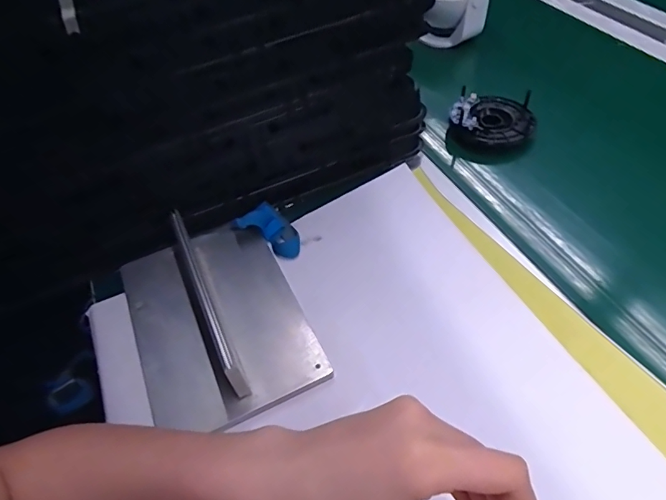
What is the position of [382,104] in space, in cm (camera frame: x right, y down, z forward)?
(5.1, -14.8, 47.3)

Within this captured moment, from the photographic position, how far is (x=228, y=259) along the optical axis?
0.46 m

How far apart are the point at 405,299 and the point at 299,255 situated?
11.2cm

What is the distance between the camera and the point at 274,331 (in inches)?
15.96

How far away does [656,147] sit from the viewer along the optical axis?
786mm

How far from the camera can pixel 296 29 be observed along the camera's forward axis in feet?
1.24

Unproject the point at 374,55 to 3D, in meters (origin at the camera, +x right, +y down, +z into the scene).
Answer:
(0.038, -0.177, 0.427)

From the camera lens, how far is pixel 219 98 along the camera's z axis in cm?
38.5

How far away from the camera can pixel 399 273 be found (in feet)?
1.46

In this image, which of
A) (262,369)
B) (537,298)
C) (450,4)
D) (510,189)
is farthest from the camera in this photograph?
(450,4)

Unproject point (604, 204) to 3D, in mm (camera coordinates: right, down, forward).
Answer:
(493, -82, 846)

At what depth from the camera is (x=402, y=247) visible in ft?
1.48

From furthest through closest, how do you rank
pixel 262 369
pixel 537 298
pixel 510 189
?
pixel 510 189 > pixel 537 298 > pixel 262 369

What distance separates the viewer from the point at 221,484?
0.816 ft

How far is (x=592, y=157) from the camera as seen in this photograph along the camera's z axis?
0.82m

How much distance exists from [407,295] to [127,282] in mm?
269

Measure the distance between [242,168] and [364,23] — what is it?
0.569ft

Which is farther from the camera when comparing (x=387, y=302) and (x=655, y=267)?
(x=655, y=267)

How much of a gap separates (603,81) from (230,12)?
667 millimetres

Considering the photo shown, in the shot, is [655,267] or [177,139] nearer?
[177,139]

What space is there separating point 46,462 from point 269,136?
30.9 centimetres

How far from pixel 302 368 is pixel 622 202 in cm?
73.4
